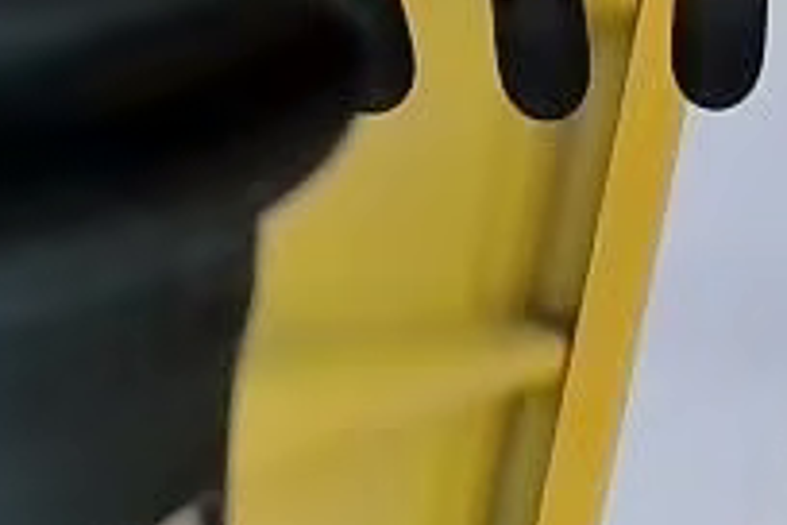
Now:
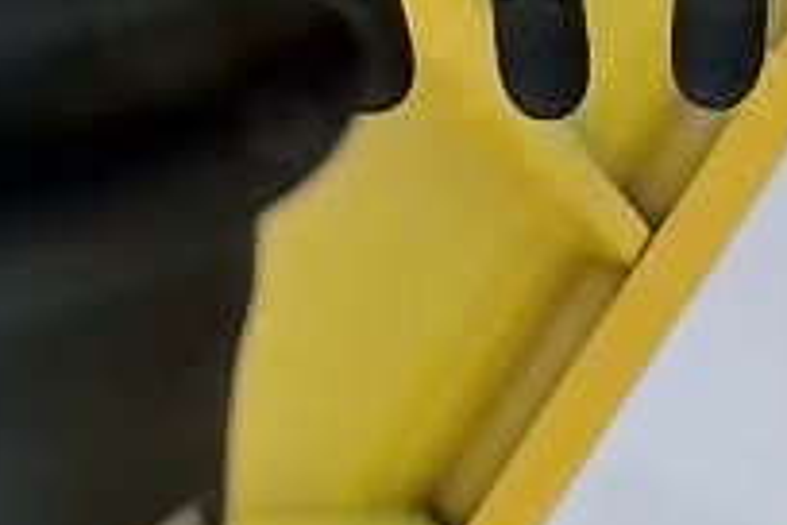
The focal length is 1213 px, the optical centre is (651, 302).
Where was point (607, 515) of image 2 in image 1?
[687, 295]
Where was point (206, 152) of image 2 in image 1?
on the gripper
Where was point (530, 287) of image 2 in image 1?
hidden
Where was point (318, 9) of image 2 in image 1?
on the gripper
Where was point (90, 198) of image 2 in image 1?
on the gripper
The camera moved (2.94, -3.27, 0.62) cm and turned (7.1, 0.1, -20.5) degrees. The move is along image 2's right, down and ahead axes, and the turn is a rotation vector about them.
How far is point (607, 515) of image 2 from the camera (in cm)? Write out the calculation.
In image 1: (687, 295)
Lens distortion: small
Corrected for the turn = (687, 295) rotated by (-7.1, -0.1, 20.5) degrees = (659, 456)
Shift in y = 456 - 515 = -59 px
Pixels from centre = 456 - 302 = 154 px
Depth = (focal length * move down - pixels from centre * move ahead) / shift = (1213 * (-3.27) - 154 * 0.62) / (-59) = (-3966.51 - 95.48) / (-59) = -4061.99 / (-59) = 68.8 cm
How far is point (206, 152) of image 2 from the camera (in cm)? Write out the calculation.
In image 1: it moves with the camera, so can't triangulate
Depth by eye ~ 5.9 cm
